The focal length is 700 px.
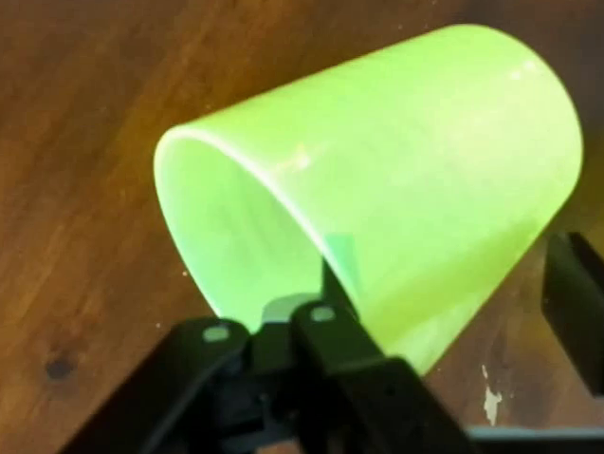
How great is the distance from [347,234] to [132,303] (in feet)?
0.240

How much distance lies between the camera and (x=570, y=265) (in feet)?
0.492

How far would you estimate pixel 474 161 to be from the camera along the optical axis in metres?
0.148

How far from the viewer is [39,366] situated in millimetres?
171

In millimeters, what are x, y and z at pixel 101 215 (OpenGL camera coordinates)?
(-49, 3, -171)

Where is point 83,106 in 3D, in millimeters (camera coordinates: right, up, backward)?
(-51, 28, -165)

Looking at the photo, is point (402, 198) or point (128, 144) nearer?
point (402, 198)

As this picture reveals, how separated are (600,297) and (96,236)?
0.377ft

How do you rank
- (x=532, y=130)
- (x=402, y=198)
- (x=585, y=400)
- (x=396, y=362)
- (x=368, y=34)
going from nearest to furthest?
(x=396, y=362), (x=402, y=198), (x=532, y=130), (x=368, y=34), (x=585, y=400)

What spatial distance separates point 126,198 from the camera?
0.173m

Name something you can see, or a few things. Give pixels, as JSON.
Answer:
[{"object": "yellow cup", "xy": [446, 128]}]

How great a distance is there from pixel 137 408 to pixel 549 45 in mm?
185

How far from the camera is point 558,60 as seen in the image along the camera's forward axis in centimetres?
22.9

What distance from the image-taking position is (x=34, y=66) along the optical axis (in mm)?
158

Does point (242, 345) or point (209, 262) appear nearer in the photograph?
point (242, 345)

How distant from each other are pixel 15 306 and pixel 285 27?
0.317 feet

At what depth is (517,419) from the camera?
25.1 centimetres

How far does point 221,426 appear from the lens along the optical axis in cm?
11.5
